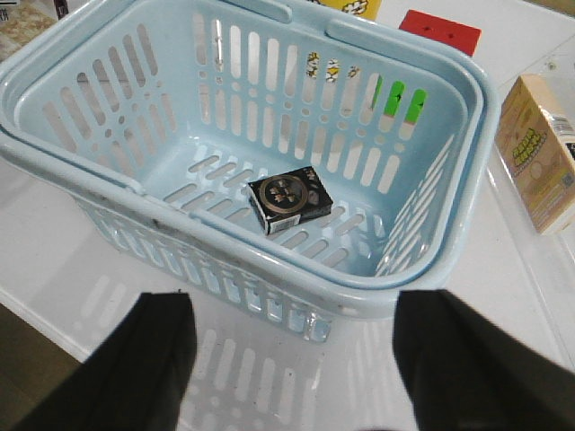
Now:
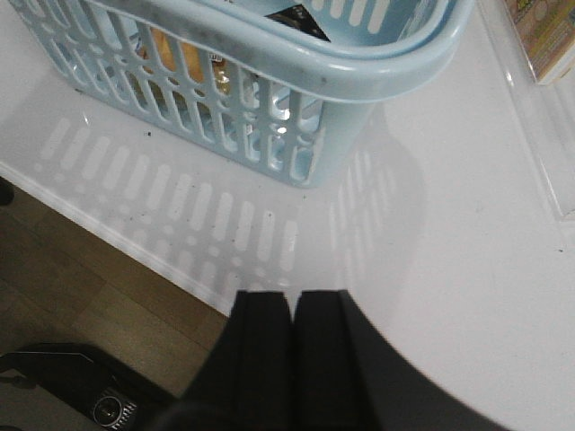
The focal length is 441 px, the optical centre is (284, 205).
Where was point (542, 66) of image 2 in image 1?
[542, 220]
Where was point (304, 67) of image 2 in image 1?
[322, 296]
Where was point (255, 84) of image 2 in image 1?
hidden
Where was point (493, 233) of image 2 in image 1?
hidden
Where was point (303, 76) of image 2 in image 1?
[322, 301]
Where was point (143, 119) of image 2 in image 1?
[174, 276]
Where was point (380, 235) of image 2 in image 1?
[398, 395]
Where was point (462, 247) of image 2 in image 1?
hidden
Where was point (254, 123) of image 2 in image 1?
[277, 300]
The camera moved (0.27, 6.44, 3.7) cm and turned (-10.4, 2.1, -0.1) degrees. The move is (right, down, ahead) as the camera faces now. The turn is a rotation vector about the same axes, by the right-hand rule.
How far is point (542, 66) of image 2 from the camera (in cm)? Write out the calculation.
In image 1: (542, 220)
Lens distortion: small
Corrected for the turn = (542, 220) rotated by (10.4, -2.1, 0.1) degrees = (523, 140)
Parallax in y = 140 - 66 = 74 px
Pixels from centre = 140 - 205 = -65 px
Depth = (focal length × move down - pixels from centre × move ahead) / parallax = (441 × 6.44 - (-65) × 3.7) / 74 = (2840.04 - (-240.5)) / 74 = 3080.54 / 74 = 41.6 cm
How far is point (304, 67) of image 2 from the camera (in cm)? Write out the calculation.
In image 1: (322, 296)
Lens distortion: small
Corrected for the turn = (322, 296) rotated by (10.4, -2.1, 0.1) degrees = (305, 215)
Parallax in y = 215 - 67 = 148 px
Pixels from centre = 215 - 205 = 10 px
Depth = (focal length × move down - pixels from centre × move ahead) / parallax = (441 × 6.44 - 10 × 3.7) / 148 = (2840.04 - 37) / 148 = 2803.04 / 148 = 18.9 cm
